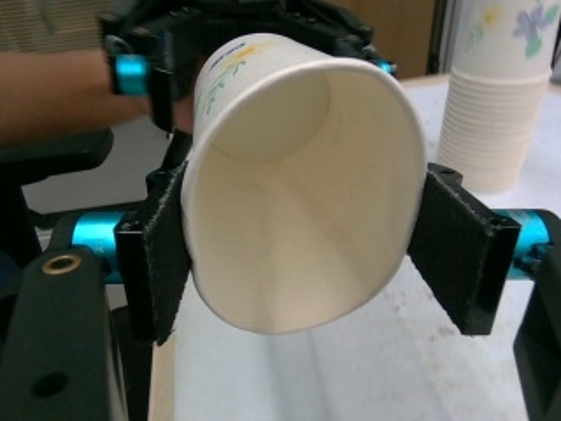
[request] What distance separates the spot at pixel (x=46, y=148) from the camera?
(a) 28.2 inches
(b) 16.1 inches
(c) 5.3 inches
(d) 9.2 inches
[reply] (b)
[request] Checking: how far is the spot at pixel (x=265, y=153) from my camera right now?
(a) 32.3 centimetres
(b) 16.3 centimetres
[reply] (b)
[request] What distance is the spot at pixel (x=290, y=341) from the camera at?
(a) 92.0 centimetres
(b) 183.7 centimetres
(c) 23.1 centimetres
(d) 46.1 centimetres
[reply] (c)
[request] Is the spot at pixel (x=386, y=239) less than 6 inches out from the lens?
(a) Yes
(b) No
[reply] (a)
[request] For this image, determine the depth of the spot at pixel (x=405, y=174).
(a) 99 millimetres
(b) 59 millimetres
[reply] (a)
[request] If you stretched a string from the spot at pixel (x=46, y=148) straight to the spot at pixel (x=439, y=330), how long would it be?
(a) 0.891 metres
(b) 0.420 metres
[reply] (b)
